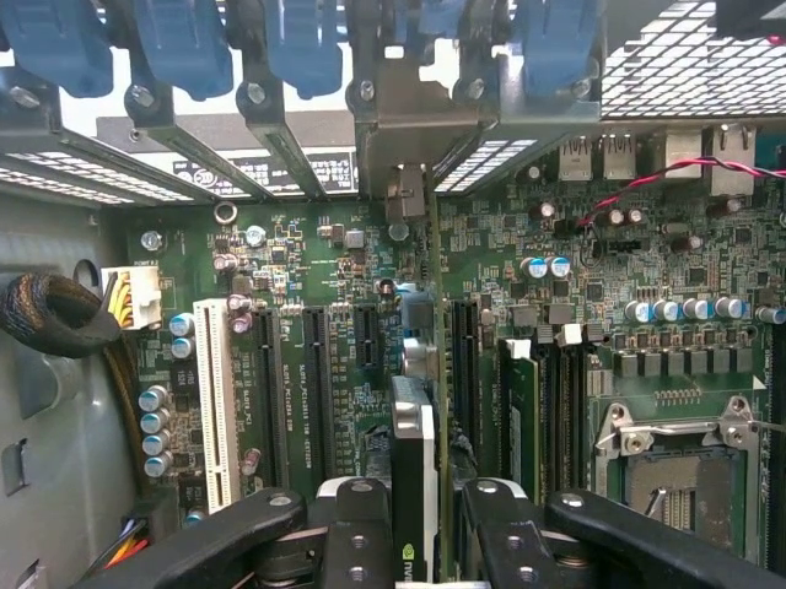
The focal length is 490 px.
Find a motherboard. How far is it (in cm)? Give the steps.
Pixel: (609, 349)
Opposite edges: (140, 354), (773, 372)
Size in pixels = √((773 − 140)² + (372 − 354)²) = 633 px
Physical size ≈ 27.5 cm
Depth = focal length × physical size / size in pixels = 490 × 27.5 / 633 = 21.3 cm
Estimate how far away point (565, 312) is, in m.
0.20
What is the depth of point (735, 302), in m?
0.20
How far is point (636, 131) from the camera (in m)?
0.18
